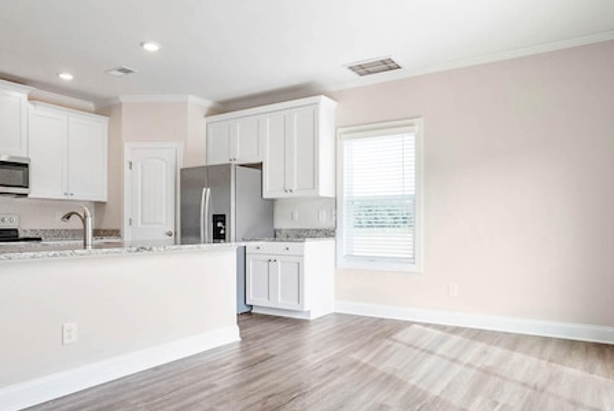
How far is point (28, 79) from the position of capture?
16.7 ft

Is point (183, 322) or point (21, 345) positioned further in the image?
point (183, 322)

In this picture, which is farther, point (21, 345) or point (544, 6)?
point (544, 6)

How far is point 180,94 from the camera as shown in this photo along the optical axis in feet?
18.4

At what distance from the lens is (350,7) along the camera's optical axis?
333 cm

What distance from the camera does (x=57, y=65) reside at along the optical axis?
15.3 feet

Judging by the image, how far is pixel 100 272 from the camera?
2.89m

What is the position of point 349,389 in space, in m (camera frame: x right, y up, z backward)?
(0.26, -1.12, -2.64)

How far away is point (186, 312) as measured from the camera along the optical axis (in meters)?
3.42

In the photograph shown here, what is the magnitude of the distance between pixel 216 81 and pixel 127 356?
3194mm

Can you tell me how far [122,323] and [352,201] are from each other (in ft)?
9.04

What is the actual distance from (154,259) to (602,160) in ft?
12.0

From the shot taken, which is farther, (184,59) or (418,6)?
(184,59)

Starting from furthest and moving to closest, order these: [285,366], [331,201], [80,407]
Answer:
[331,201]
[285,366]
[80,407]

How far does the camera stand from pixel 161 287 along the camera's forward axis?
3.25m

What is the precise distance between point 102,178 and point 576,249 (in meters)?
5.41

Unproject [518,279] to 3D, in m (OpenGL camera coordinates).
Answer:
(1.94, -0.68, -3.93)

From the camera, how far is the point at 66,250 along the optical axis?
2.67 metres

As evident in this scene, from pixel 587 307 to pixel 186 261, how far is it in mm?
3336

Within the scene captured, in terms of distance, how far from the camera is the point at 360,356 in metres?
3.30

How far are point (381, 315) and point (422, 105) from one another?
7.37ft

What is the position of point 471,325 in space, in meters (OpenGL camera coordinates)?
(1.59, -1.15, -4.13)

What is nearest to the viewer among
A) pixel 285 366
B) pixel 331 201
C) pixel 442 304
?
pixel 285 366
